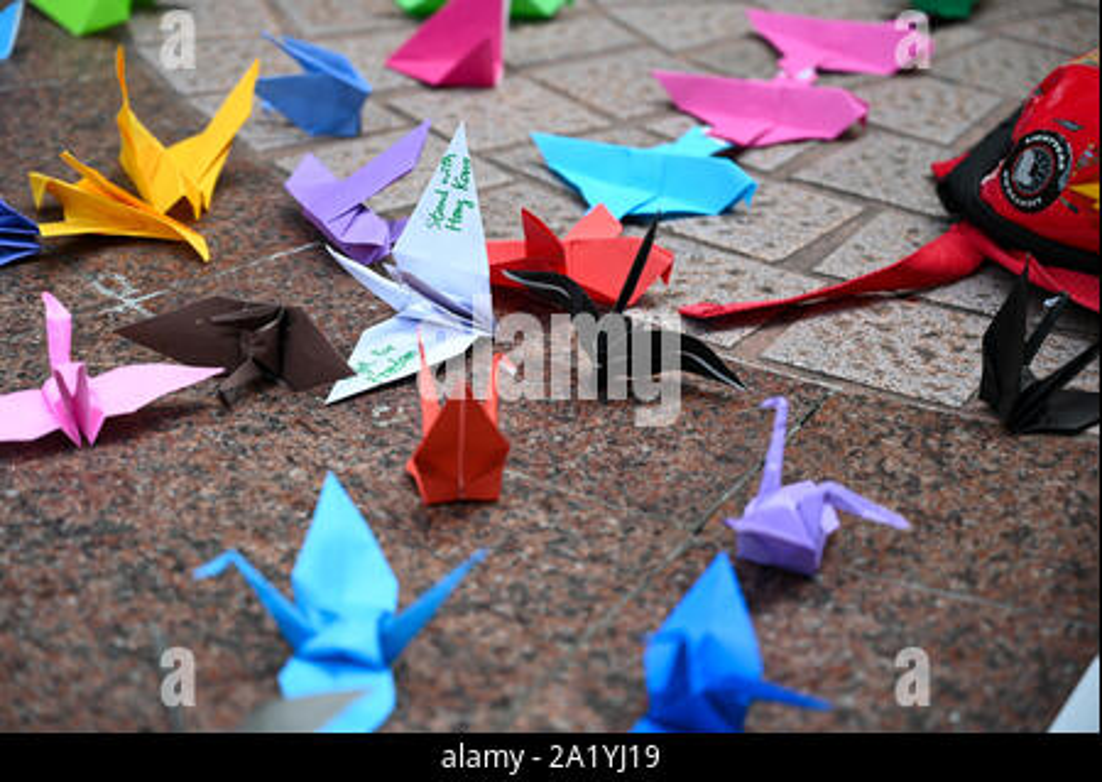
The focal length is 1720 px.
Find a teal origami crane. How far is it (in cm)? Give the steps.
Pixel: (344, 611)
Edge pixels: (326, 476), (371, 729)
Span in the image = √((371 - 326)² + (729 - 476)²) = 257 px
Actual span ≈ 11.5 cm
Distance from the camera = focal length × actual span / span in the image = 1720 × 11.5 / 257 = 77.0 cm
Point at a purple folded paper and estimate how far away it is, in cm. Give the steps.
Pixel: (797, 511)
Edge pixels: (757, 493), (909, 528)
Span in the image = √((909 - 757)² + (528 - 493)²) = 156 px
Actual span ≈ 7.4 cm
Distance from the camera = focal length × actual span / span in the image = 1720 × 7.4 / 156 = 81.6 cm
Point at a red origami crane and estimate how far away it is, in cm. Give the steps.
Pixel: (581, 256)
Edge pixels: (486, 246), (672, 263)
Span in the image = √((672 - 486)² + (263 - 246)²) = 187 px
Actual span ≈ 11.1 cm
Distance from the camera = focal length × actual span / span in the image = 1720 × 11.1 / 187 = 102.1 cm
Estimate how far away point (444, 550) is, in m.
0.84
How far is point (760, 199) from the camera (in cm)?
117.5
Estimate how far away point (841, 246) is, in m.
1.11
